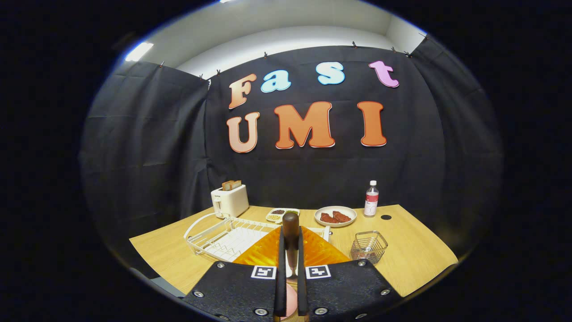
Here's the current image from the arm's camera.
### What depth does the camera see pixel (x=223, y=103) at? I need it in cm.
95.5 cm, roughly.

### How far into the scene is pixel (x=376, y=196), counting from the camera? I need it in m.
0.543 m, roughly.

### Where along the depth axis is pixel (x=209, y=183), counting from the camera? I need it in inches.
I'd estimate 40.5 in.

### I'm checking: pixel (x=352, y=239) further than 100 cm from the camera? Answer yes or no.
No

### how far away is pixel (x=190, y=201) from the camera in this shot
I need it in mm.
The camera is 857 mm from pixel (x=190, y=201).

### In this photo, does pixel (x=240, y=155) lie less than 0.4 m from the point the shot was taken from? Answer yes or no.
No

